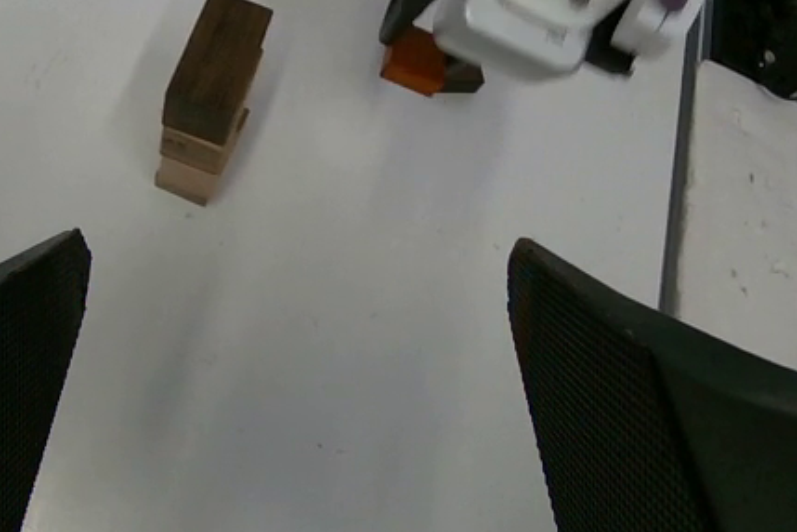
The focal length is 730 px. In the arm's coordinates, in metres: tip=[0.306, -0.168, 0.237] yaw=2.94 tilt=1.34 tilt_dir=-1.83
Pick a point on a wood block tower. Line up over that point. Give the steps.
Wood block tower: pixel (210, 95)
Going straight down, the gripper lands at: (202, 402)
Error right in the image ≈ -0.014 m
Error up in the image ≈ 0.108 m
Image right, in the arm's axes = (cos(yaw), sin(yaw)) = (cos(2.94), sin(2.94)) = (-0.980, 0.200)
Image up, in the arm's axes = (-sin(yaw), cos(yaw)) = (-0.200, -0.980)
Move = error right × image right + error up × image up = -0.014 × (-0.980, 0.200) + 0.108 × (-0.200, -0.980) = (-0.008, -0.109) m
Target = tip + move = (0.306, -0.168) + (-0.008, -0.109) = (0.298, -0.277) m
Length of the move = √((-0.008)² + (-0.109)²) = 0.109 m
Lined up before the move (within 0.02 m)? 0.109 ≥ 0.02, so no
